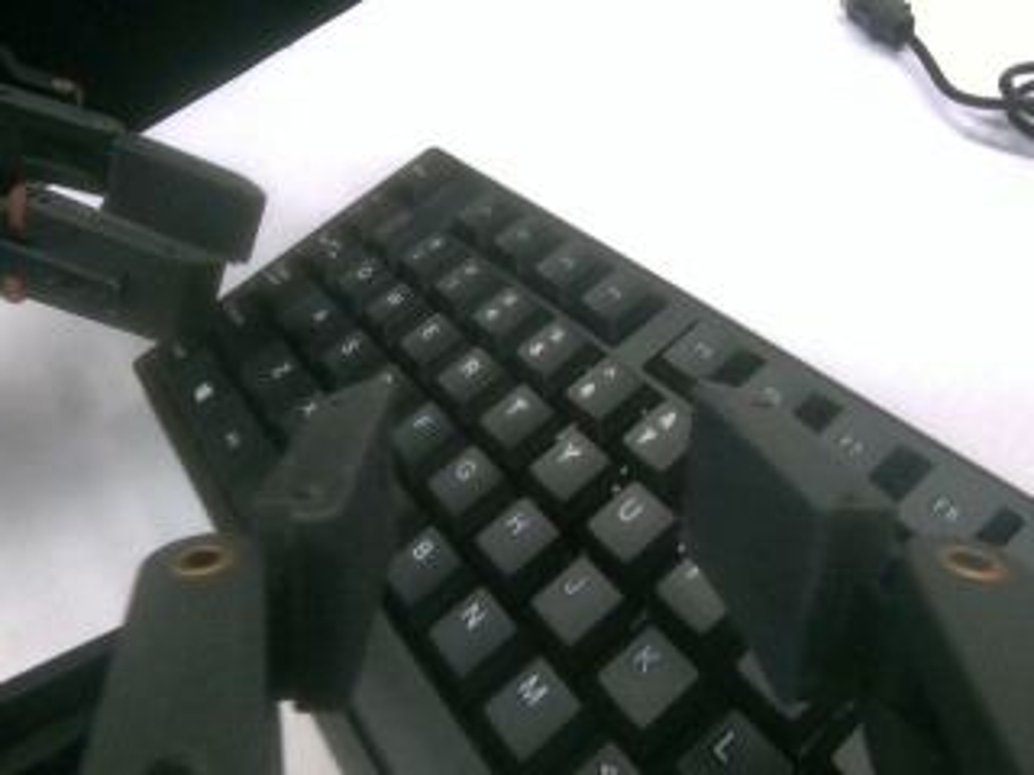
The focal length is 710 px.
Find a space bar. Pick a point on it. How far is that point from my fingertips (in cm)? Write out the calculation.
Where the fingertips would meet: pixel (532, 428), depth ≈ 11.2 cm
Space bar: pixel (408, 731), depth ≈ 13.1 cm
Forward = object depth − fingertip depth = 13.1 − 11.2 = 1.9 cm
Right of the fingertips ≈ -2.2 cm
Down from the fingertips ≈ 5.8 cm
Total distance = √(forward² + right² + down²) = √(1.9² + (-2.2)² + 5.8²) = 6.5 cm
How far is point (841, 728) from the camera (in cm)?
11.1
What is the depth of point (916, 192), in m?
0.204
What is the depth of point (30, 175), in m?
0.195
